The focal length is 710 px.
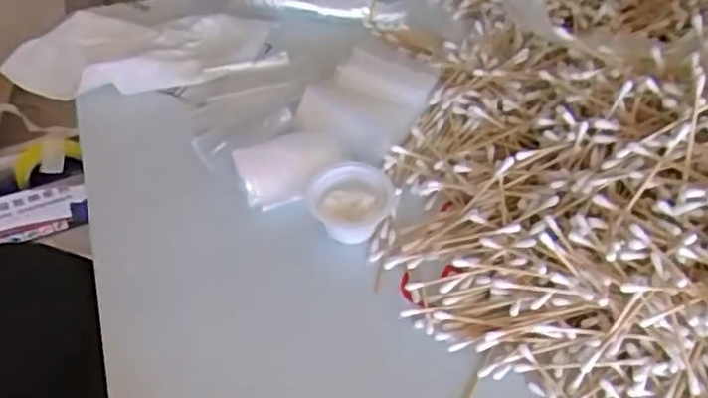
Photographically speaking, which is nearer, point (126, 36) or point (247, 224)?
point (247, 224)

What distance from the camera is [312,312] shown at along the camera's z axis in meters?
0.42

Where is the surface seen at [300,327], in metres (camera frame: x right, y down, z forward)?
(-0.031, 0.075, 0.412)

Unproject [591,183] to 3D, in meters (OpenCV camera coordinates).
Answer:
(0.138, -0.009, 0.410)

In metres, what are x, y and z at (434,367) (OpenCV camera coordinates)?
(0.044, 0.093, 0.391)

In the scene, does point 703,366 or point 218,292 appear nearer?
point 703,366

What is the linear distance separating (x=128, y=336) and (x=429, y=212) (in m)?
0.20

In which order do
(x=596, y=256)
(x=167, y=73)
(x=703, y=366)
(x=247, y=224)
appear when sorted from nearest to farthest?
(x=703, y=366) < (x=596, y=256) < (x=247, y=224) < (x=167, y=73)

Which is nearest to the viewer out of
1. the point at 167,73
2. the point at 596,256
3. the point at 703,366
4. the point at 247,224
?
the point at 703,366

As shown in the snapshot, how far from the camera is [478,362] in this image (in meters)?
0.39

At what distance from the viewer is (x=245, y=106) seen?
0.51 m

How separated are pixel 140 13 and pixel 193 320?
12.04 inches

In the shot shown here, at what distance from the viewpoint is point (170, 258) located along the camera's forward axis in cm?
44.2

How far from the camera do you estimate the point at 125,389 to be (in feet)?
1.26

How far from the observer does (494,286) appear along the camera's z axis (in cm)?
41.3

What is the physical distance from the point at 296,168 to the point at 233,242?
65 millimetres

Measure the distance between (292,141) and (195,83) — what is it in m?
0.12

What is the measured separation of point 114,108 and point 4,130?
644 millimetres

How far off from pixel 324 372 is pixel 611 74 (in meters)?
0.25

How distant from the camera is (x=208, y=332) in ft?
1.35

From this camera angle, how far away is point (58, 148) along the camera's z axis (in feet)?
3.17

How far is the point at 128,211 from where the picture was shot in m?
0.47
